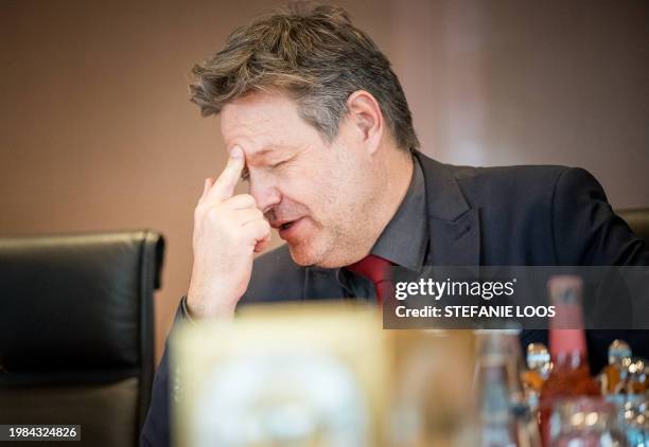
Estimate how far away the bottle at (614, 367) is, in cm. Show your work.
Opposite edges: (623, 341), (607, 394)
Actual span ≈ 4.6 cm
Span in the image = √((623 − 607)² + (394 − 341)²) = 55 px
Focal length ≈ 2850 px
Depth = focal length × actual span ÷ span in the image = 2850 × 4.6 ÷ 55 = 238.4 cm
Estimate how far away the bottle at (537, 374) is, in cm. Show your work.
Opposite edges: (541, 344), (532, 411)
Actual span ≈ 5.6 cm
Span in the image = √((541 − 532)² + (411 − 344)²) = 68 px
Depth = focal length × actual span ÷ span in the image = 2850 × 5.6 ÷ 68 = 234.7 cm
